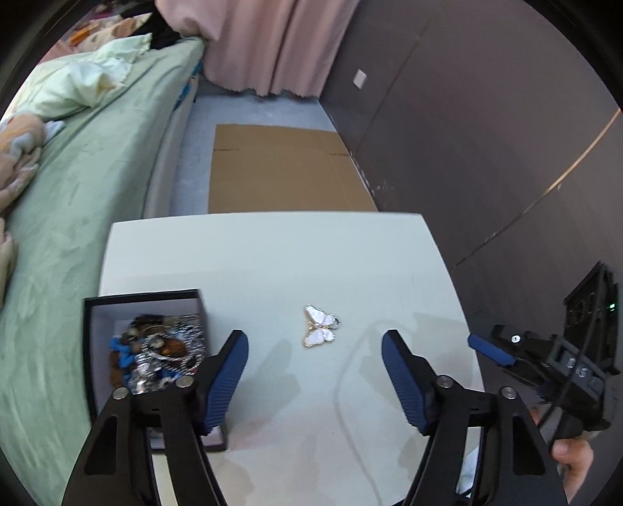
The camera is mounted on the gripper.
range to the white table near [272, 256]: 0.248 metres
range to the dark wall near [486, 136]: 0.455 metres
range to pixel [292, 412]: 0.185 metres
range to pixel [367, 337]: 0.238 metres
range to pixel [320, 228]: 0.282 metres
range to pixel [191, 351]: 0.168 metres
